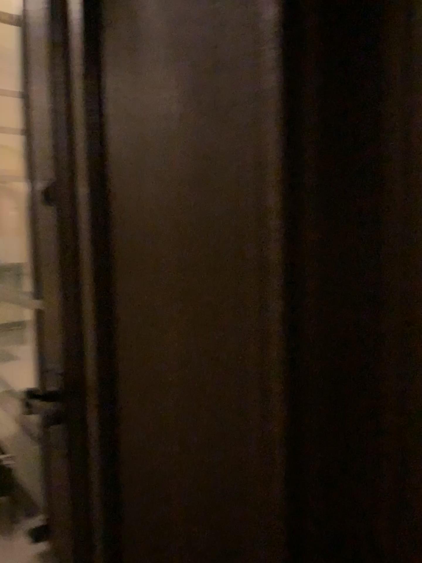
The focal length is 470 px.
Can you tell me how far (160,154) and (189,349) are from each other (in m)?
0.30

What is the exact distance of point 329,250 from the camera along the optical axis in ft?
1.71

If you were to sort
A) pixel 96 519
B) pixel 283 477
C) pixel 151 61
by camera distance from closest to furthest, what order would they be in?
pixel 283 477
pixel 151 61
pixel 96 519

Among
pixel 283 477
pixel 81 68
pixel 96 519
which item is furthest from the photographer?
pixel 96 519

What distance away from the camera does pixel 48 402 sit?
3.47 feet

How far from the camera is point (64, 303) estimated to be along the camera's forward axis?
101cm

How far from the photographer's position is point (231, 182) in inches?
24.6

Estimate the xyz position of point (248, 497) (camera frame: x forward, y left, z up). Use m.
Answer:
(0.64, -0.05, -0.30)

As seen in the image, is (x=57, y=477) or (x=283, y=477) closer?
(x=283, y=477)

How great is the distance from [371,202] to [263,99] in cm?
20

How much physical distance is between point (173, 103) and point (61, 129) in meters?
0.35

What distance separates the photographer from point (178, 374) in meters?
0.74

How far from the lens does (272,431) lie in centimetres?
59

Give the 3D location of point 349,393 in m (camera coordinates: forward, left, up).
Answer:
(0.50, -0.15, -0.13)

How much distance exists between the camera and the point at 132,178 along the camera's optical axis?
0.78 m

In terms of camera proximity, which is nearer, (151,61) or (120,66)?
(151,61)

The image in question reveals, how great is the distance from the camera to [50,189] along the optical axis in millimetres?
1008

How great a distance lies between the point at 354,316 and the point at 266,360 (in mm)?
157

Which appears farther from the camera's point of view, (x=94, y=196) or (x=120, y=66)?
(x=94, y=196)

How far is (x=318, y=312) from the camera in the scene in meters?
0.55

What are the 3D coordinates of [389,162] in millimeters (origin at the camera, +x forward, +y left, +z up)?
(448, -171, 107)

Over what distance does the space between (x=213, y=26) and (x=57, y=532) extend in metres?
1.11

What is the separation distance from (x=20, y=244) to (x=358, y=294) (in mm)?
896
